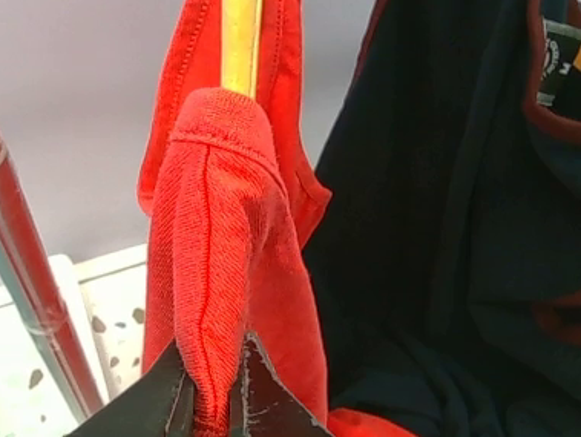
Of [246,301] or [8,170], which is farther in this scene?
[8,170]

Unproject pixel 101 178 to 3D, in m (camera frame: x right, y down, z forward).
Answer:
(-0.176, -0.037, 0.549)

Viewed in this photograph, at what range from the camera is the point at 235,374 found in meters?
0.105

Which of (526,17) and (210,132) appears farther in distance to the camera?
(526,17)

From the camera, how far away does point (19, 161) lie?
49.2cm

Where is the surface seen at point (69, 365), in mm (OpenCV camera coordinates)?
(-127, 84, 332)

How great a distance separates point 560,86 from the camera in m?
0.327

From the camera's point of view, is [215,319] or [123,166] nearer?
[215,319]

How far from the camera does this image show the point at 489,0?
319mm

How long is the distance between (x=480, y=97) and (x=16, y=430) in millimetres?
456

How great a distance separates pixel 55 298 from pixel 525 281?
0.310 metres

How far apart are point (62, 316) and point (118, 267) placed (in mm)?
327

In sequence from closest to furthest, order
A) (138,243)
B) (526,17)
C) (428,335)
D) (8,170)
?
(8,170) < (526,17) < (428,335) < (138,243)

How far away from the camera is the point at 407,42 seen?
1.251 feet

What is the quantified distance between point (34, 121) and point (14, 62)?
6.0cm

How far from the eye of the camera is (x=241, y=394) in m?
0.096

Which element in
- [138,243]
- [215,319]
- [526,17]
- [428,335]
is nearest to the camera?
[215,319]

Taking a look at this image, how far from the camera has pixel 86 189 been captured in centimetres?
55.1

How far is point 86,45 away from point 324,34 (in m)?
0.204

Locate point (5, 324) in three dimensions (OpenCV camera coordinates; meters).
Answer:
(-0.275, 0.102, 0.555)

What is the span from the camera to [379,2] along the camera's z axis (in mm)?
374

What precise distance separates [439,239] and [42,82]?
0.322 meters

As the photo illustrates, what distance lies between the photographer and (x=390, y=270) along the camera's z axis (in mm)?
526
